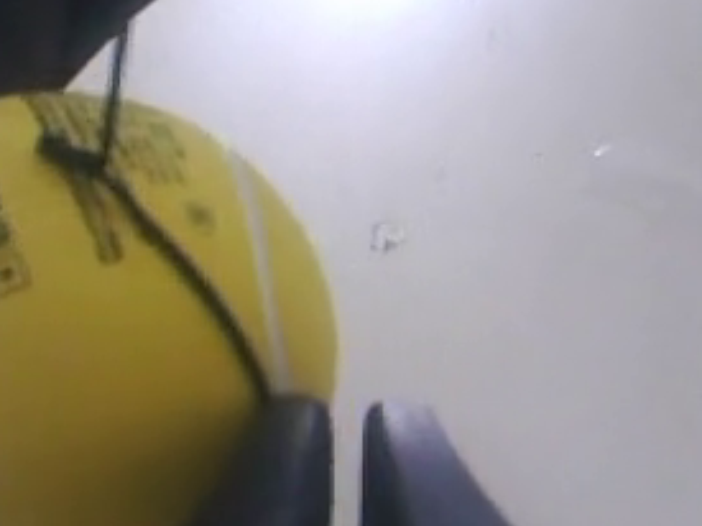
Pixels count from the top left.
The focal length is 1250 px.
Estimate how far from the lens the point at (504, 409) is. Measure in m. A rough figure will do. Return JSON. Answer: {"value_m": 0.33}
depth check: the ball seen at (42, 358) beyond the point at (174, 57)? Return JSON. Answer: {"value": false}
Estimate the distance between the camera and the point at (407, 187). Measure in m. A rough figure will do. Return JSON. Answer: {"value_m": 0.38}
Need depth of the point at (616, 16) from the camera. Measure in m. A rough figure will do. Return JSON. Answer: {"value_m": 0.47}
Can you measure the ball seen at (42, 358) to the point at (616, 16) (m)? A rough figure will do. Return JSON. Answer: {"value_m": 0.38}
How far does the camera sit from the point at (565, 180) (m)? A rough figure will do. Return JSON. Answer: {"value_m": 0.40}
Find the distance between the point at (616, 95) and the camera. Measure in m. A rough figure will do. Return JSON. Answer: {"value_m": 0.43}
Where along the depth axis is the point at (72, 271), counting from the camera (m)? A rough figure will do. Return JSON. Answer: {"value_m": 0.12}
